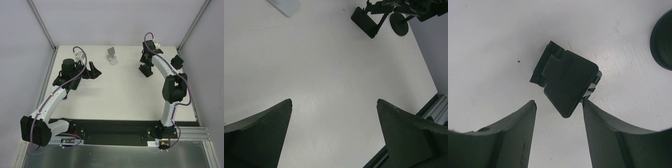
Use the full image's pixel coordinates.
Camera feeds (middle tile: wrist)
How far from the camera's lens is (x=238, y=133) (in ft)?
0.225

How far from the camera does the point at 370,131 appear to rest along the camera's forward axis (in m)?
0.442

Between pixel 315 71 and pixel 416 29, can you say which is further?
pixel 416 29

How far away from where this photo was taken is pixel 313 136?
1.146 feet

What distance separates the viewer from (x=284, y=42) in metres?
0.361

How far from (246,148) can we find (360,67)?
16.96 inches

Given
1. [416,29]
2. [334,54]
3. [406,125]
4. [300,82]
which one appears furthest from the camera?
[416,29]

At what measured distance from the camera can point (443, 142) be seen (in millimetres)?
56

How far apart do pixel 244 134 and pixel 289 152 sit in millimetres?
279

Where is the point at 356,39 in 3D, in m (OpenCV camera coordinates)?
(0.071, -0.152, 0.493)

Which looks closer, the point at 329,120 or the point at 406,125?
the point at 406,125

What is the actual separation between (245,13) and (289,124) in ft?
0.903

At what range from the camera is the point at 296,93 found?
351 millimetres

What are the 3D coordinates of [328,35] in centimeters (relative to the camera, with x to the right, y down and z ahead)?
(-2.2, -14.9, 43.7)

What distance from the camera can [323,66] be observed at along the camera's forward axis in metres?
0.405

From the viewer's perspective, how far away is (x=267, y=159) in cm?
9.6

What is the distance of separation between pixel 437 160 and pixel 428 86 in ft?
2.387

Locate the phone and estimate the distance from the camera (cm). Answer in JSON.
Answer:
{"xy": [289, 6], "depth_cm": 38.4}
